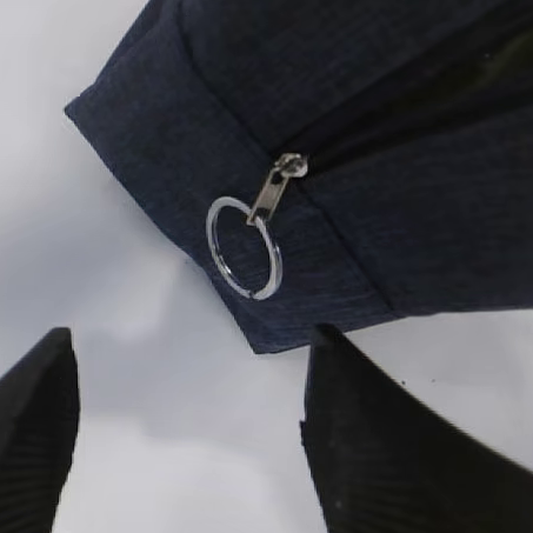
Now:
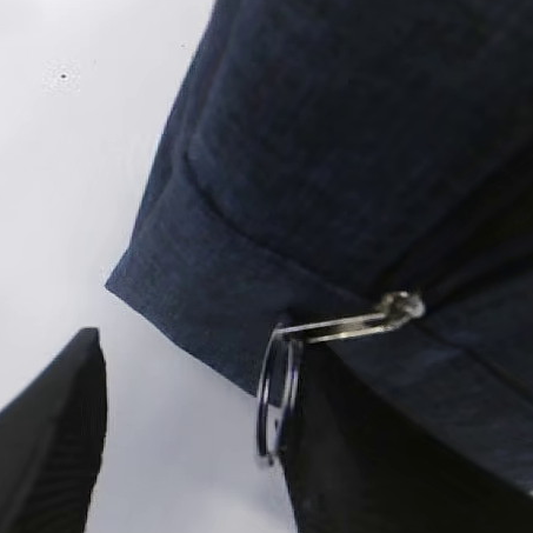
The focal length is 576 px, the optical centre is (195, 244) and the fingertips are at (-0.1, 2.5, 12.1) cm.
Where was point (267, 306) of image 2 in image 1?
[196, 147]
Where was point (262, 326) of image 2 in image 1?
[188, 164]
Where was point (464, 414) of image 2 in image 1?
[307, 262]
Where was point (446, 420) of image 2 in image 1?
[295, 267]
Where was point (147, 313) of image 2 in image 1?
[97, 139]
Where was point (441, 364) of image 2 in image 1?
[304, 220]
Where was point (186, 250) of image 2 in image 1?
[153, 81]
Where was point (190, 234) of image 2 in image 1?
[161, 68]
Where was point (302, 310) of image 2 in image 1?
[223, 156]
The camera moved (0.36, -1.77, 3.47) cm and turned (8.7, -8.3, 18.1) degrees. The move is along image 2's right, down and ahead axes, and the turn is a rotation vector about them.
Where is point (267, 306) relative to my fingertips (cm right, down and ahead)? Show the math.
In image 1: (196, 147)
Lens distortion: small
With the camera's turn undone = (196, 147) rotated by (-8.7, 8.3, -18.1) degrees = (262, 225)
Disparity in y = 225 − 306 = -81 px
Pixels from centre = 225 − 244 = -19 px
Depth = (focal length × move down − pixels from centre × move ahead) / disparity = (576 × (-1.77) − (-19) × 3.47) / (-81) = (-1019.52 − (-65.93)) / (-81) = -953.59 / (-81) = 11.8 cm
Right of the camera = (x − centre x) × depth / focal length = (267 − 195) × 11.8 / 576 = 1.5 cm
Down from the camera = (y − centre y) × depth / focal length = (306 − 244) × 11.8 / 576 = 1.3 cm
From the fingertips = (right, down, depth) − fingertips = (1.5, 1.3, 11.8) − (-0.1, 2.5, 12.1) = (1.6, -1.2, -0.3) cm
Between the fingers? maybe
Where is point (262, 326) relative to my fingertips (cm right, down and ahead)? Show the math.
In image 1: (188, 164)
Lens distortion: small
With the camera's turn undone = (188, 164) rotated by (-8.7, 8.3, -18.1) degrees = (260, 243)
Disparity in y = 243 − 326 = -83 px
Pixels from centre = 243 − 244 = -1 px
Depth = (focal length × move down − pixels from centre × move ahead) / disparity = (576 × (-1.77) − (-1) × 3.47) / (-83) = (-1019.52 − (-3.47)) / (-83) = -1016.05 / (-83) = 12.2 cm
Right of the camera = (x − centre x) × depth / focal length = (262 − 195) × 12.2 / 576 = 1.4 cm
Down from the camera = (y − centre y) × depth / focal length = (326 − 244) × 12.2 / 576 = 1.7 cm
From the fingertips = (right, down, depth) − fingertips = (1.4, 1.7, 12.2) − (-0.1, 2.5, 12.1) = (1.5, -0.8, 0.1) cm
Between the fingers? yes
